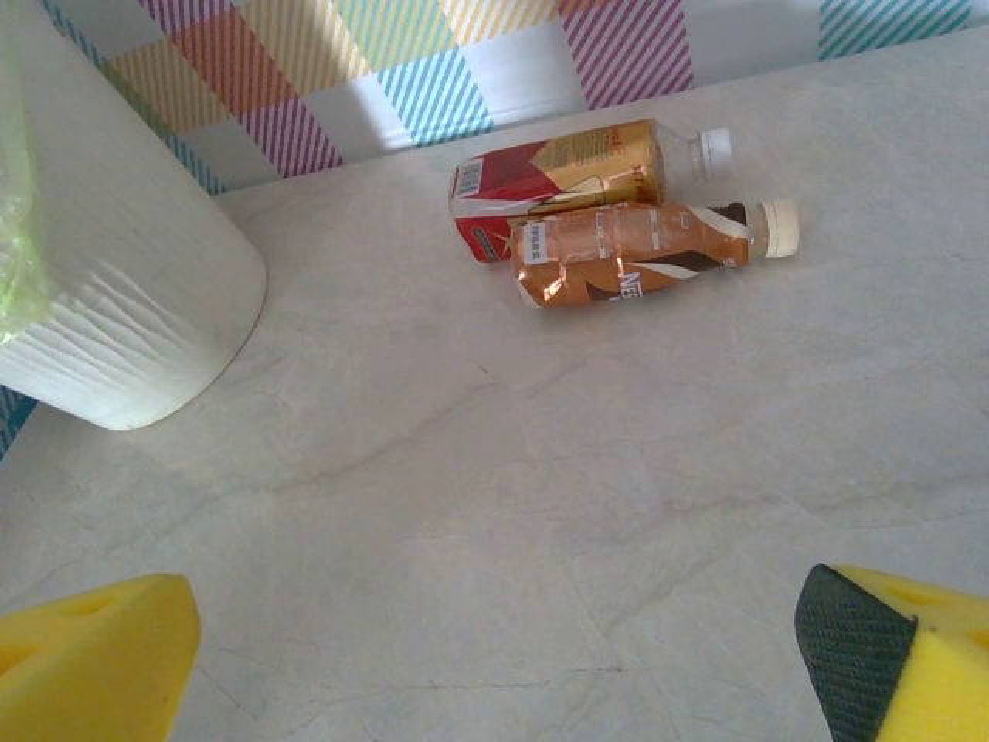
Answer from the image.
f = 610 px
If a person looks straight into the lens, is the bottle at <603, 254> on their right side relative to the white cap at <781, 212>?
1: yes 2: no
1
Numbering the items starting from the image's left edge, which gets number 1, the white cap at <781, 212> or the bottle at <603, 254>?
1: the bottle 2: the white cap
1
